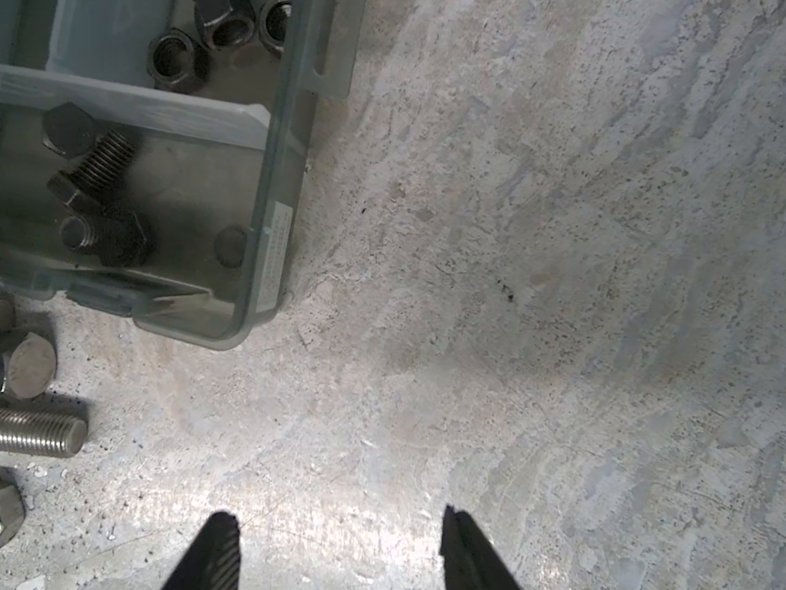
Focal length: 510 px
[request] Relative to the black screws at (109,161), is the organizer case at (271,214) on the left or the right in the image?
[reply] Right.
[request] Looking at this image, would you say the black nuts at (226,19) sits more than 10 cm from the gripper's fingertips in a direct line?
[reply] Yep.
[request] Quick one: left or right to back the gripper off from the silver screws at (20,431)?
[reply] Right.
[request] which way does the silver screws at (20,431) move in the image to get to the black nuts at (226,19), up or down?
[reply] Up.
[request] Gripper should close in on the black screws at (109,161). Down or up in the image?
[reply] Up.
